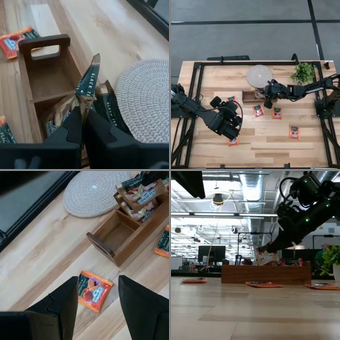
From the look of it, the mid-brown wooden tray at 48,80 is 226 mm from the camera.
Taking depth into account, the tan tea sachet at 87,84 and the spot at pixel 120,128 are 50 mm apart.
Checking the spot at pixel 168,33 against the tan tea sachet at 87,84, the one with less depth is the tan tea sachet at 87,84.
The z-distance from the camera to the spot at pixel 120,128 is 127 mm.
The depth of the spot at pixel 10,6 is 338 mm.
